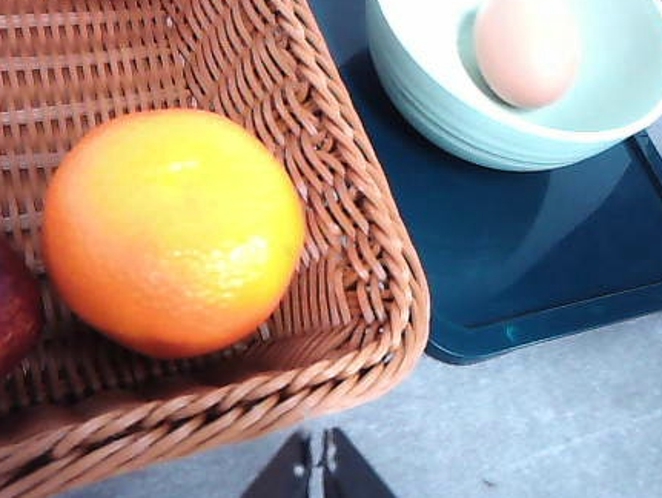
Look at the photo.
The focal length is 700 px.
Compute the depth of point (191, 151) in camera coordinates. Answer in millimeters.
200 mm

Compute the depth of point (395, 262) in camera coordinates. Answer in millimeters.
211 mm

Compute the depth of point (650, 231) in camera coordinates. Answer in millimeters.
334 mm

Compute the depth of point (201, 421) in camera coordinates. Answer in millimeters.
174 mm

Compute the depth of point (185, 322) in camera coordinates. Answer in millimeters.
190 mm

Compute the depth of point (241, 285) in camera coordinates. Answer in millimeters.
193 mm

